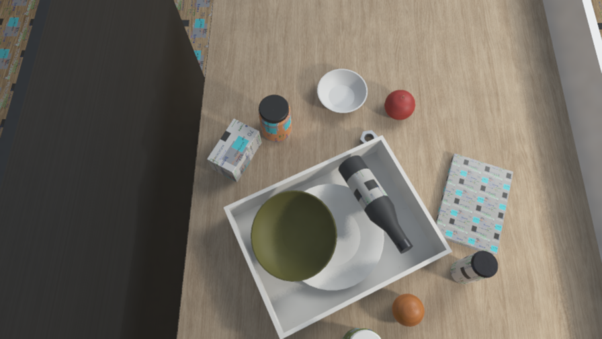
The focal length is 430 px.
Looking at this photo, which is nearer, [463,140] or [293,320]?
[293,320]

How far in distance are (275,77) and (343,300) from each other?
59.4cm

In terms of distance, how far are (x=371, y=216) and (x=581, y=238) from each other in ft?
1.676

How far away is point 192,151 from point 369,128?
78.4 cm

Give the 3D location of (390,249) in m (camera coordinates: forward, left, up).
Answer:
(0.976, -0.204, -0.182)

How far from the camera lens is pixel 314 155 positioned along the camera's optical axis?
1060 mm

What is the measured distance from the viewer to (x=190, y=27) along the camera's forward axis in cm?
199.6

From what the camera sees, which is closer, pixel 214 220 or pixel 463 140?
pixel 214 220

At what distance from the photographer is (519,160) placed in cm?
105.2

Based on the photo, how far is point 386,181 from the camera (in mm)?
1033

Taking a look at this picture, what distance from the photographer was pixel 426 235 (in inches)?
38.64

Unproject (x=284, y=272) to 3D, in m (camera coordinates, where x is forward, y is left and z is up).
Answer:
(0.903, 0.035, -0.217)

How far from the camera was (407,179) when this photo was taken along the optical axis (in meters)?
0.958

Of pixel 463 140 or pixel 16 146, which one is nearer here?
pixel 16 146

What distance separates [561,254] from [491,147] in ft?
0.951

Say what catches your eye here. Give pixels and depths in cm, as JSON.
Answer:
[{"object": "box", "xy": [234, 150], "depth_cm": 99.1}, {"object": "bottle", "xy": [373, 200], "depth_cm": 89.3}, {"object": "book", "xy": [474, 204], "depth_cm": 99.5}, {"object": "bowl", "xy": [342, 91], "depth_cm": 111.9}]

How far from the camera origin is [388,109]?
1.052 m

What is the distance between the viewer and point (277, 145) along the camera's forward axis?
1.071m
